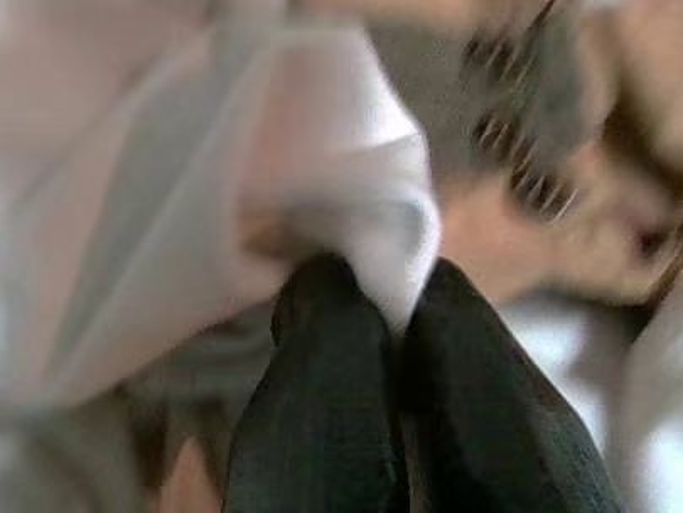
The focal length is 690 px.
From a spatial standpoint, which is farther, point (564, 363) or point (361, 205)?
point (564, 363)

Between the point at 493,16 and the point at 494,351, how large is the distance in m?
0.07

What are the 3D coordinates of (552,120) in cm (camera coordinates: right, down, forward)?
(3.8, -2.4, 12.1)

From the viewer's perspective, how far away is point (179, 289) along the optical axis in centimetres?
8.8

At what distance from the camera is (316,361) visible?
66 millimetres

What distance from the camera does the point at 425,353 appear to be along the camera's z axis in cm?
7.0

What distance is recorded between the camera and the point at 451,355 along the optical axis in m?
0.07

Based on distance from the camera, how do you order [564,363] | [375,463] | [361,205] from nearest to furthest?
[375,463]
[361,205]
[564,363]

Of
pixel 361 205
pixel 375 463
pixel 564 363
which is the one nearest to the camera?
pixel 375 463

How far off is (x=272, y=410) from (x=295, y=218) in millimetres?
26

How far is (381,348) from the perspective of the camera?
7.0 centimetres

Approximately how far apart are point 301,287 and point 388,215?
0.01m

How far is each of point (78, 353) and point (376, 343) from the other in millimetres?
51

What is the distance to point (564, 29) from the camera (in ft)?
0.39

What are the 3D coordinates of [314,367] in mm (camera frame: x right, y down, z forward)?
(-3, 11, 66)

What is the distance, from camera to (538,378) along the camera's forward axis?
69mm

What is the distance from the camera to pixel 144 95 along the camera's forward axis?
99 millimetres

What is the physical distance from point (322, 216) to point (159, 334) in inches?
1.23

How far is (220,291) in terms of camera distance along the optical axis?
86mm

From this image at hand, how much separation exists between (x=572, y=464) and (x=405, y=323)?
0.02m

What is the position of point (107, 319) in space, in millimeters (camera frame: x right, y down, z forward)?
(-33, 9, 93)
